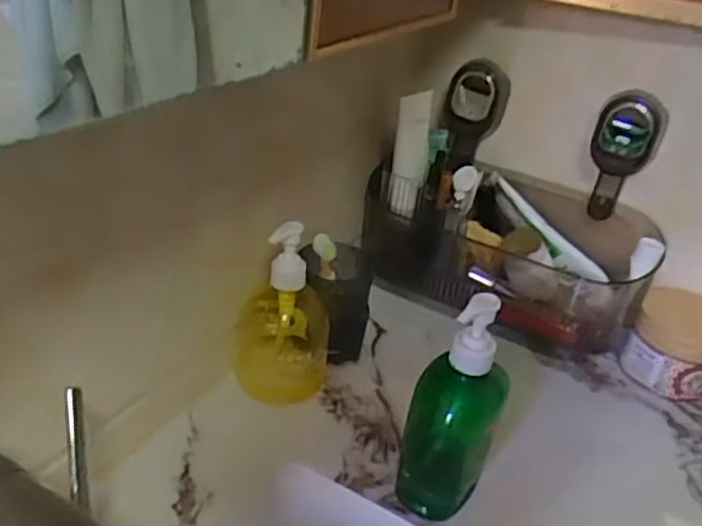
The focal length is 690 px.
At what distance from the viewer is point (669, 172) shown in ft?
2.311

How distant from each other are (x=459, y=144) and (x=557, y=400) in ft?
0.994

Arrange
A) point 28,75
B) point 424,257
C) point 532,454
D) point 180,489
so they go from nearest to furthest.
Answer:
point 180,489, point 532,454, point 424,257, point 28,75

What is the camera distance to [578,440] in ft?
2.143

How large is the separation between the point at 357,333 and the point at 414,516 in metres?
0.189

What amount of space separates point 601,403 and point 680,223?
200 mm

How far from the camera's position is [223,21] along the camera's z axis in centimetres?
107.9

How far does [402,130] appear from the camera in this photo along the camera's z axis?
29.96 inches

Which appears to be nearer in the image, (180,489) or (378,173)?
(180,489)

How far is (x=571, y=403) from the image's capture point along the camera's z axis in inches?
27.38

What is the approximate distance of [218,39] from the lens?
1.132m

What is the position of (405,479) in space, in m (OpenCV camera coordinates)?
(0.041, 0.167, 0.533)

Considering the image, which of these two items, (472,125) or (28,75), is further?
(28,75)

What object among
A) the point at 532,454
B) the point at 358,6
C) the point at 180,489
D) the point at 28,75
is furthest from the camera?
the point at 28,75

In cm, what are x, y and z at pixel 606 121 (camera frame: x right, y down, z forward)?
(24.9, -13.8, 68.5)

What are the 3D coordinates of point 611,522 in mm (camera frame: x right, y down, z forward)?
(210, 210, 568)

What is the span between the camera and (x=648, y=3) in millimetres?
673

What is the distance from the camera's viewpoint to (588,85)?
72.8 centimetres

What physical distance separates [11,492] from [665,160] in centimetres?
64.9

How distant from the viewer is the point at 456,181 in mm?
722

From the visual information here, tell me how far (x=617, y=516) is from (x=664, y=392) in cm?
18.1

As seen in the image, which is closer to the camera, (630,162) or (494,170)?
(630,162)

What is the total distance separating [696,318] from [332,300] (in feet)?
1.271
